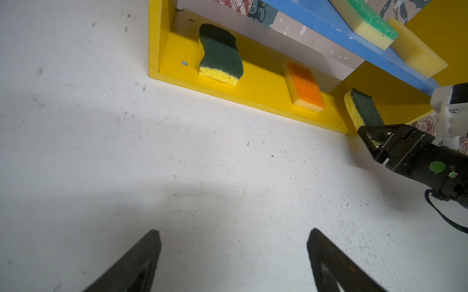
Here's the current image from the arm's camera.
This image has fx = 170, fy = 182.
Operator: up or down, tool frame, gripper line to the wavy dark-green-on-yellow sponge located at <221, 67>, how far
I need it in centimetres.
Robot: 7.1 cm up
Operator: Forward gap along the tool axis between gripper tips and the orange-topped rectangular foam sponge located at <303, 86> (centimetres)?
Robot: 28.5 cm
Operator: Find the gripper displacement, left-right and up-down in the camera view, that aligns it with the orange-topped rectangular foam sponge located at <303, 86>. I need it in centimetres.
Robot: 14.7 cm right, 3.3 cm up
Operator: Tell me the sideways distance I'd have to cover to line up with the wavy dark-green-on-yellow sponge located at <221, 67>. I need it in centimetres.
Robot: 1.4 cm left
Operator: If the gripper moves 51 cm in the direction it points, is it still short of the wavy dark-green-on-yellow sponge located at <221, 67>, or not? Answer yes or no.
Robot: no
